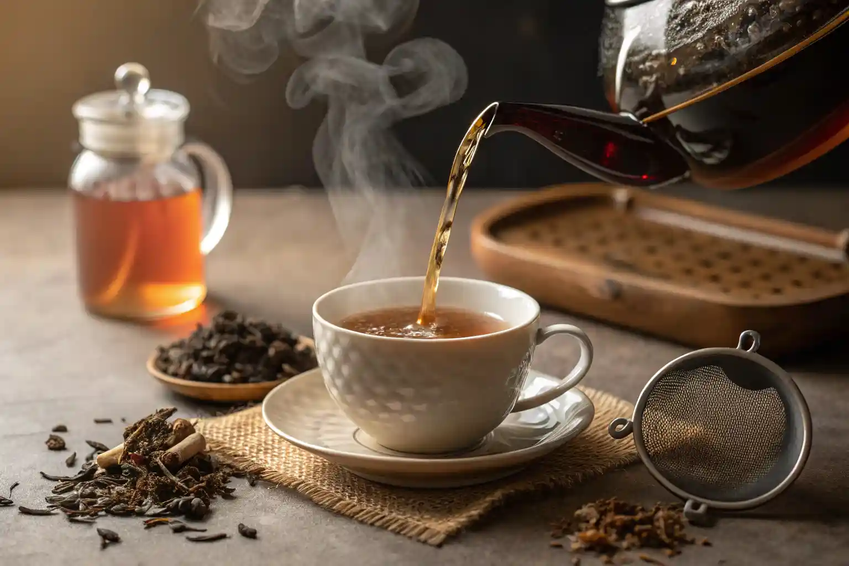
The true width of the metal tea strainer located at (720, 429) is 0.069 meters.
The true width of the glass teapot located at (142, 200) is 0.094 meters.
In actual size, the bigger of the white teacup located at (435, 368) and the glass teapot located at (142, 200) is the glass teapot.
